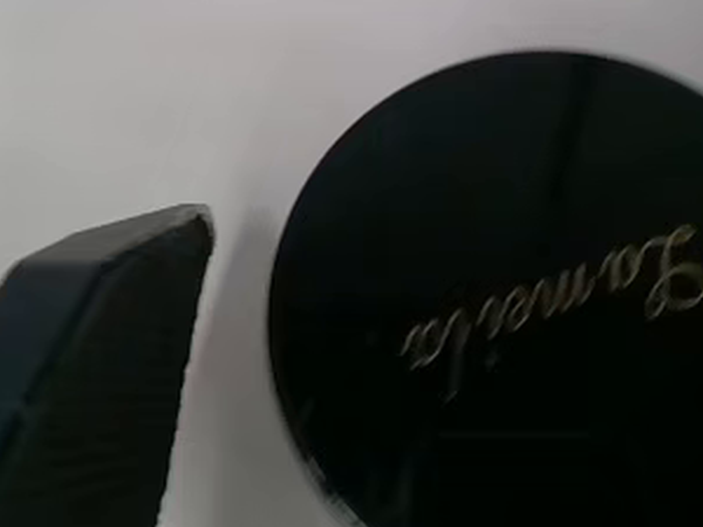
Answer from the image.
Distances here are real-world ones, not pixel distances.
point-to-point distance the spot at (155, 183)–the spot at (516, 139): 2 inches
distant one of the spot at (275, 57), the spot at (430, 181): the spot at (275, 57)
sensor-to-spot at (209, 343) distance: 4 inches
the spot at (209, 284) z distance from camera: 4 inches
